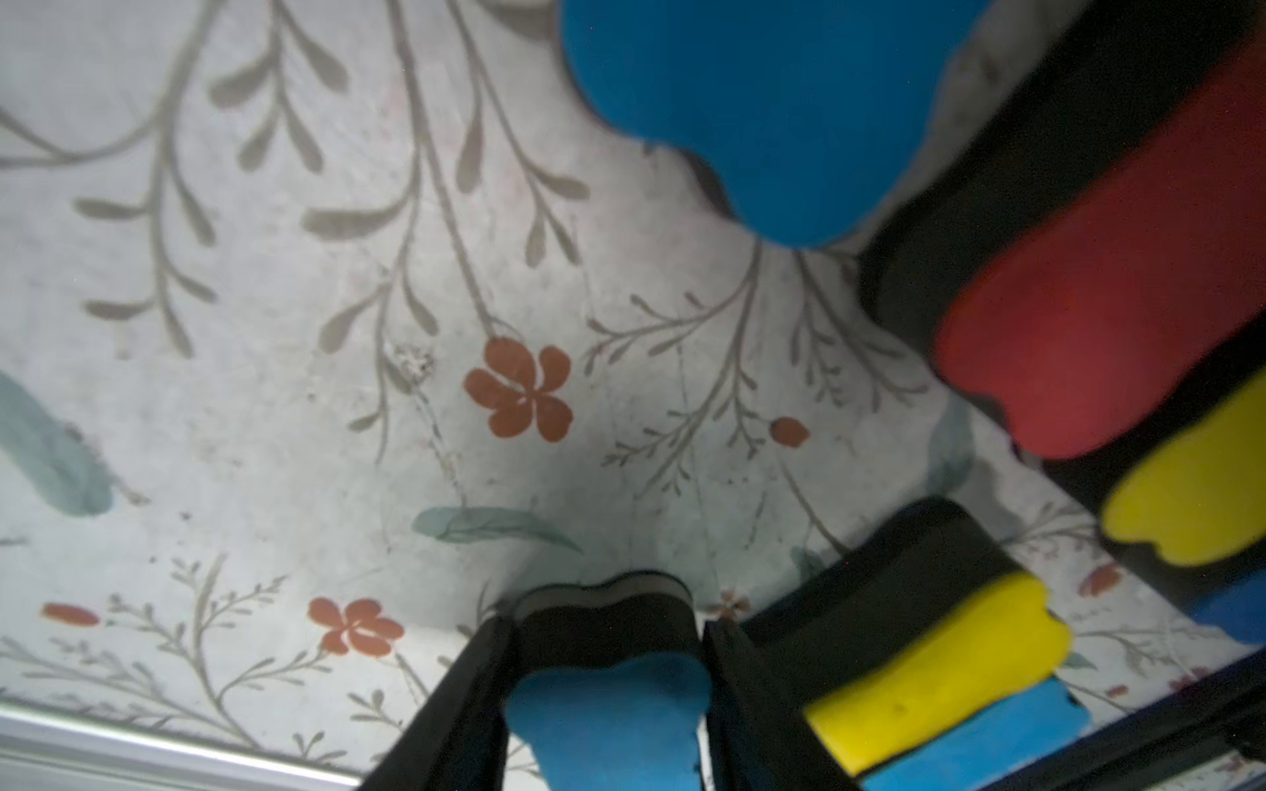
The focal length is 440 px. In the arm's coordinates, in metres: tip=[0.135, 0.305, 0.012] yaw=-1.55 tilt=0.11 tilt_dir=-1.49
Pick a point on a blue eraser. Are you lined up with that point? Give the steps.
Blue eraser: pixel (606, 713)
Going straight down, the gripper lands at: (616, 640)
Gap right in the image ≈ -0.003 m
Gap up in the image ≈ 0.000 m
Image right, in the arm's axes = (cos(yaw), sin(yaw)) = (cos(-1.55), sin(-1.55)) = (0.021, -1.000)
Image up, in the arm's axes = (-sin(yaw), cos(yaw)) = (1.000, 0.021)
Move = gap right × image right + gap up × image up = -0.003 × (0.021, -1.000) + 0.000 × (1.000, 0.021) = (0.000, 0.003) m
Goal = tip + move = (0.135, 0.305) + (0.000, 0.003) = (0.135, 0.308) m
Length of the move = √(0.000² + 0.003²) = 0.003 m
Lined up (within 0.02 m)? 0.003 < 0.02, so yes
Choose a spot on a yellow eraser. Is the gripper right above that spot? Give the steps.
Yellow eraser: pixel (937, 670)
Going straight down, the gripper lands at: (616, 640)
Gap right in the image ≈ 0.061 m
Gap up in the image ≈ 0.004 m
Image right, in the arm's axes = (cos(yaw), sin(yaw)) = (cos(-1.55), sin(-1.55)) = (0.021, -1.000)
Image up, in the arm's axes = (-sin(yaw), cos(yaw)) = (1.000, 0.021)
Move = gap right × image right + gap up × image up = 0.061 × (0.021, -1.000) + 0.004 × (1.000, 0.021) = (0.005, -0.061) m
Goal = tip + move = (0.135, 0.305) + (0.005, -0.061) = (0.140, 0.244) m
Length of the move = √(0.005² + (-0.061)²) = 0.061 m
Lined up (within 0.02 m)? 0.061 ≥ 0.02, so no
